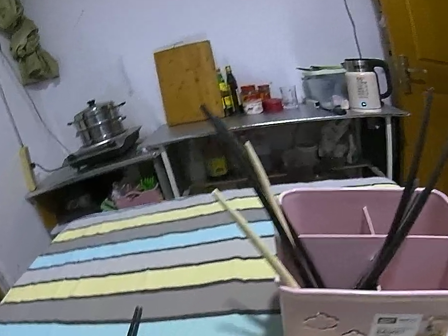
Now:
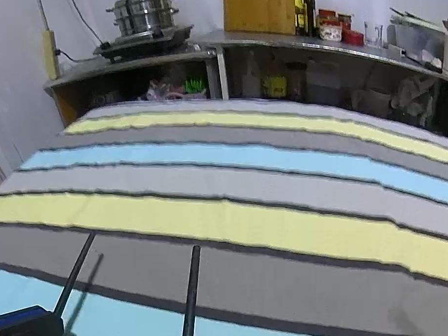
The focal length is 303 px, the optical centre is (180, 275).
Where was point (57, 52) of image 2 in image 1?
[32, 165]
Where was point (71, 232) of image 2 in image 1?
[70, 300]
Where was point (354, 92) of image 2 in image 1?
[284, 153]
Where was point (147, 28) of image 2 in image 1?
[103, 138]
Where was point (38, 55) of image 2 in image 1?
[17, 170]
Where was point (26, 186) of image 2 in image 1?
[37, 278]
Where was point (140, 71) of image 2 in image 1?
[102, 177]
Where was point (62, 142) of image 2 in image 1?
[53, 248]
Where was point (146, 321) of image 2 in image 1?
[110, 329]
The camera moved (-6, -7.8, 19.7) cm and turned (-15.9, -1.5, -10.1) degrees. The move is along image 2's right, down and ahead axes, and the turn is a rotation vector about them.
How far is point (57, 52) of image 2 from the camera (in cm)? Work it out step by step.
In image 1: (32, 165)
Lens distortion: too large to triangulate
Estimated depth ≈ 96.0 cm
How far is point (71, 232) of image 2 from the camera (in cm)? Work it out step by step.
In image 1: (70, 300)
Lens distortion: too large to triangulate
Estimated depth ≈ 24.6 cm
